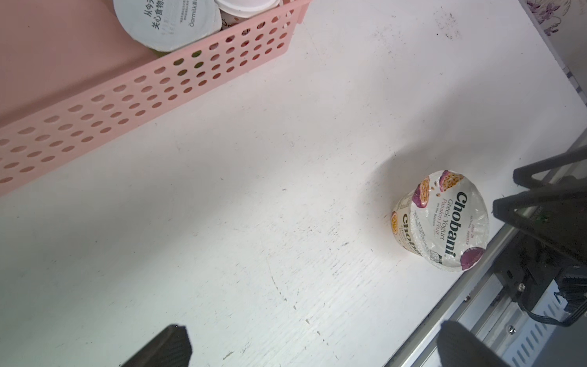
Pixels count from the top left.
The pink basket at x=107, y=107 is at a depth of 21 centimetres.
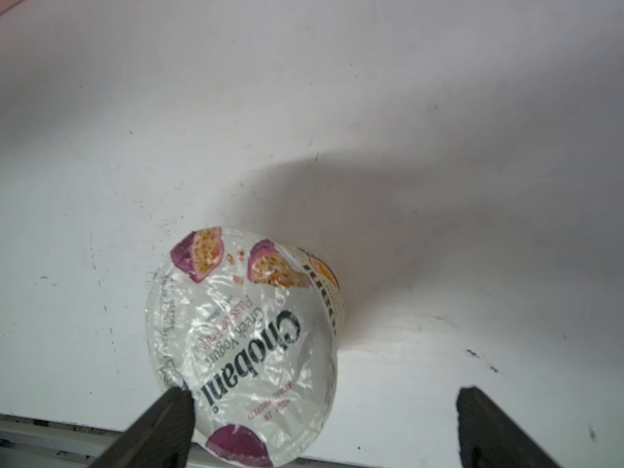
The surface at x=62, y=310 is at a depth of 27 centimetres.
